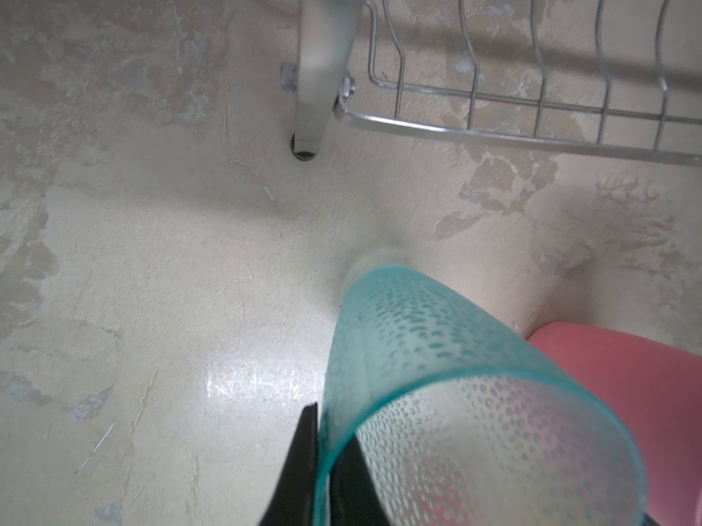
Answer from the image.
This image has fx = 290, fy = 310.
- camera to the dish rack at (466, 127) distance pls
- 0.187 m
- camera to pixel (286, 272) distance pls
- 0.176 m
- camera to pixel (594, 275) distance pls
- 0.229 m
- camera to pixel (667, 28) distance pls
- 0.208 m
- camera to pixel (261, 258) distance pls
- 0.172 m
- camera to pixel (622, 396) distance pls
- 0.158 m
